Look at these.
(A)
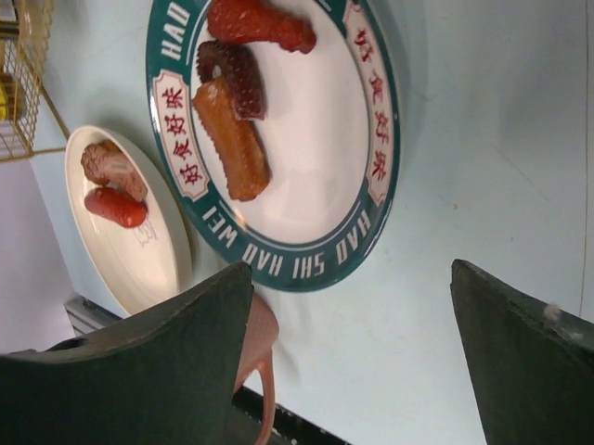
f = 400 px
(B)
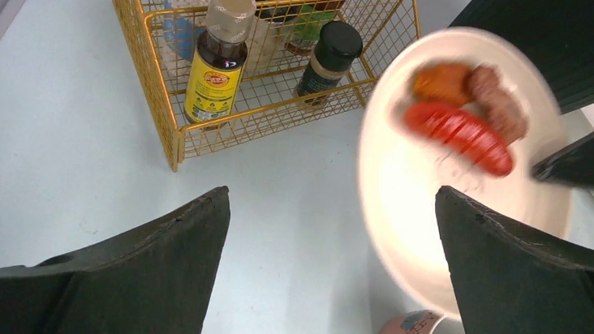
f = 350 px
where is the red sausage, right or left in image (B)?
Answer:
right
